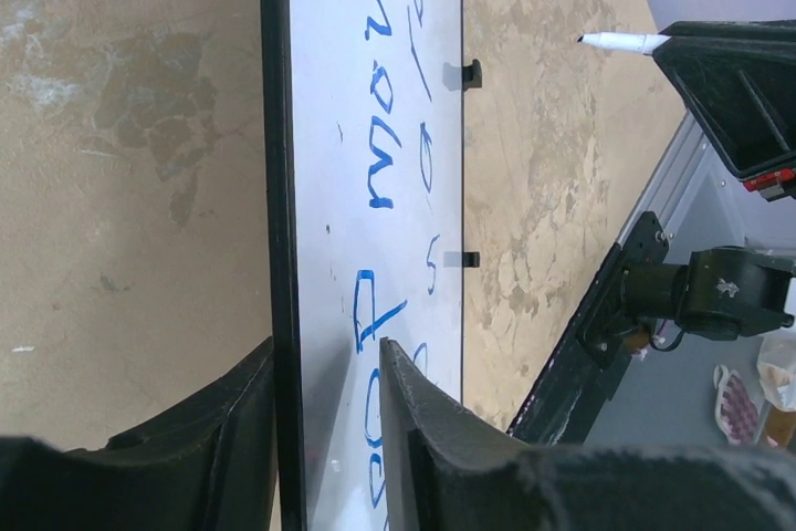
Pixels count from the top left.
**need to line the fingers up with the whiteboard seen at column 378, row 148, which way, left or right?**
right

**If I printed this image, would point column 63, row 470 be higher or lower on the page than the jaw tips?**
lower

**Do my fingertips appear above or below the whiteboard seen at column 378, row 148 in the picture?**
below

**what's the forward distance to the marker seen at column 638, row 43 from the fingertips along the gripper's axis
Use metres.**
0.163 metres

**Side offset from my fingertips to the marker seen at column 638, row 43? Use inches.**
right: 5.9 inches

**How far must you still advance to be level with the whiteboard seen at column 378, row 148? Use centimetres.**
7.2 centimetres

